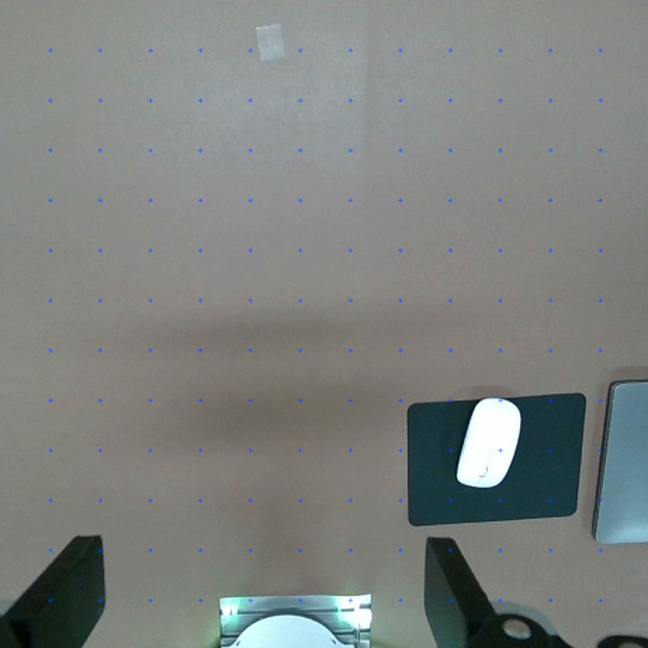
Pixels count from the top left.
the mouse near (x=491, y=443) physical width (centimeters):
6.0
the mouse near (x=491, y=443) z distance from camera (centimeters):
62.6
